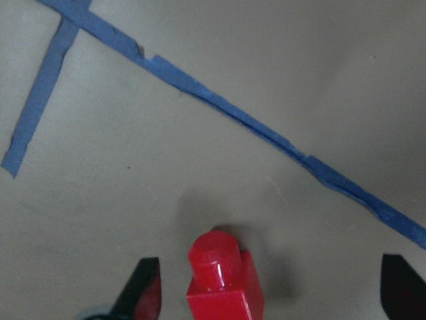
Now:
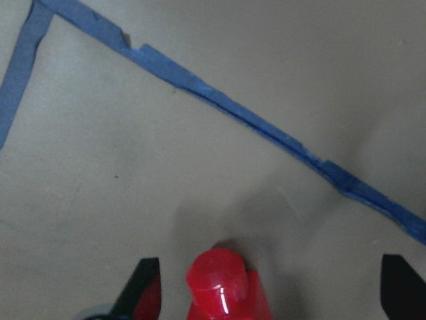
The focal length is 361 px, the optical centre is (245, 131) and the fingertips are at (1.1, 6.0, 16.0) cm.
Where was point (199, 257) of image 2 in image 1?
[199, 238]
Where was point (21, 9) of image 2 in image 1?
[51, 24]
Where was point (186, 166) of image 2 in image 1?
[189, 159]
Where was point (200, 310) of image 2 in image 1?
[199, 283]
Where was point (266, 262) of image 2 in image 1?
[257, 244]
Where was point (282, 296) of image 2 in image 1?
[271, 274]
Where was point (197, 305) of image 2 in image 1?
[196, 279]
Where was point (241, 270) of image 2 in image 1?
[236, 250]
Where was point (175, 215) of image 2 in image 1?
[179, 201]
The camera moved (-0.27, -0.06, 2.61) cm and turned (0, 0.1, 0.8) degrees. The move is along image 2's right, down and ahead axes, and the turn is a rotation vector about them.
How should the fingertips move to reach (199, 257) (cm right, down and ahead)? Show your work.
Match in image 1: (199, 238)
Lens distortion: small
With the camera's turn undone = (199, 238) rotated by (0, -0.1, -0.8) degrees = (200, 239)
Disparity in y = 239 - 257 = -18 px
Pixels from centre = 239 - 131 = 108 px
Depth = (focal length * move down - pixels from centre * move ahead) / disparity = (361 * (-0.06) - 108 * 2.61) / (-18) = (-21.66 - 281.88) / (-18) = -303.54 / (-18) = 16.9 cm
Right of the camera = (x - centre x) * depth / focal length = (199 - 245) * 16.9 / 361 = -2.2 cm
Down from the camera = (y - centre y) * depth / focal length = (257 - 131) * 16.9 / 361 = 5.9 cm
Offset = (right, down, depth) - fingertips = (-2.2, 5.9, 16.9) - (1.1, 6.0, 16.0) = (-3.3, -0.1, 0.9) cm
Between the fingers? maybe
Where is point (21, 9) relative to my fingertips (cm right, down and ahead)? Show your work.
Match in image 1: (51, 24)
Lens distortion: small
With the camera's turn undone = (51, 24) rotated by (0, -0.1, -0.8) degrees = (49, 27)
Disparity in x = 49 - 21 = 28 px
Pixels from centre = 49 - 245 = -196 px
Depth = (focal length * move right - pixels from centre * move ahead) / disparity = (361 * (-0.27) - (-196) * 2.61) / 28 = (-97.47 - (-511.56)) / 28 = 414.09 / 28 = 14.8 cm
Right of the camera = (x - centre x) * depth / focal length = (21 - 245) * 14.8 / 361 = -9.2 cm
Down from the camera = (y - centre y) * depth / focal length = (9 - 131) * 14.8 / 361 = -5.0 cm
Offset = (right, down, depth) - fingertips = (-9.2, -5.0, 14.8) - (1.1, 6.0, 16.0) = (-10.3, -11.0, -1.2) cm
Between the fingers? no
